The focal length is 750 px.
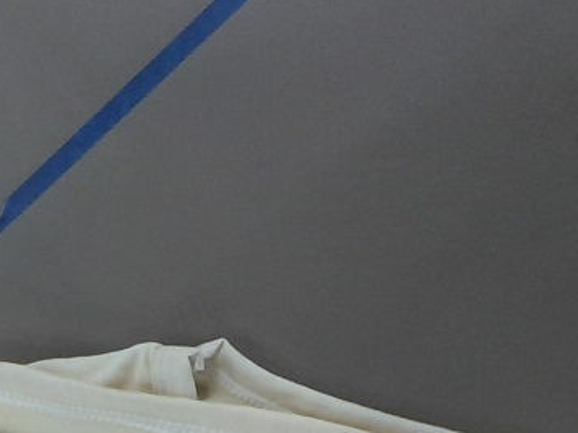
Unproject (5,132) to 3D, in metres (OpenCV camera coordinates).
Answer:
(-0.127, -0.038, 0.325)

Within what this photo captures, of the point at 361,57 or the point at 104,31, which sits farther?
the point at 104,31

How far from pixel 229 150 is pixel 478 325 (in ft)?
0.373

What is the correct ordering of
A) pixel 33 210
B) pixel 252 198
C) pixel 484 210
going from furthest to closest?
pixel 33 210, pixel 252 198, pixel 484 210

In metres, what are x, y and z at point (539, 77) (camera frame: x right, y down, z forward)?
(0.088, -0.050, 0.271)

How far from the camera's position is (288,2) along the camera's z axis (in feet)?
0.964

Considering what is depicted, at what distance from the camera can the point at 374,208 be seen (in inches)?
11.30

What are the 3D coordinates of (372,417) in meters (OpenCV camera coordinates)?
(0.030, 0.073, 0.286)

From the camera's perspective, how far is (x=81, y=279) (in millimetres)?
317

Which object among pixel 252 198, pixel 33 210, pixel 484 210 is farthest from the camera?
pixel 33 210

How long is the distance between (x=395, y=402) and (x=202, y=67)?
150 millimetres

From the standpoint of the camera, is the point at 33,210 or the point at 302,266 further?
the point at 33,210

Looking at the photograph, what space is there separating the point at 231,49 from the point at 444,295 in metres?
0.126

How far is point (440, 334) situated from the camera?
0.282m

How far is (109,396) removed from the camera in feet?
1.025

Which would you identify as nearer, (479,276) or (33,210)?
(479,276)

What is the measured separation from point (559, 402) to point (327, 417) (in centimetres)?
8.1

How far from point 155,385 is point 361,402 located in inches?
3.26

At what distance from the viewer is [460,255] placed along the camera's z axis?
27.9cm

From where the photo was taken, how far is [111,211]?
313 millimetres

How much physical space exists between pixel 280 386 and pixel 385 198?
83 mm

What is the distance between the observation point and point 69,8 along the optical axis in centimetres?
31.7

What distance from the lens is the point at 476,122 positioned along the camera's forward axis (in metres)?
0.277
